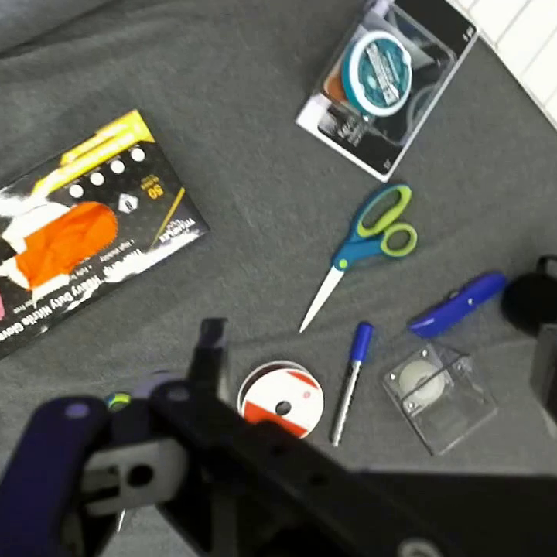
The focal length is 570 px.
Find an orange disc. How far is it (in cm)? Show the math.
Location: (283, 399)
Edge pixels: (244, 382), (322, 409)
Apparent size = sqrt((322 - 244)**2 + (409 - 382)**2) = 83 px
Real size ~ 10.0 cm
Depth = focal length * real size / apparent size = 570 * 10.0 / 83 = 68.7 cm
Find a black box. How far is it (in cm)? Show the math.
Location: (52, 236)
Edge pixels: (16, 179), (89, 301)
Apparent size = sqrt((89 - 16)**2 + (301 - 179)**2) = 142 px
Real size ~ 12.6 cm
Depth = focal length * real size / apparent size = 570 * 12.6 / 142 = 50.6 cm
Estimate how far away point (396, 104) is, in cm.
60.7
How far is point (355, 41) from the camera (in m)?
0.57
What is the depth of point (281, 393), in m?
0.66
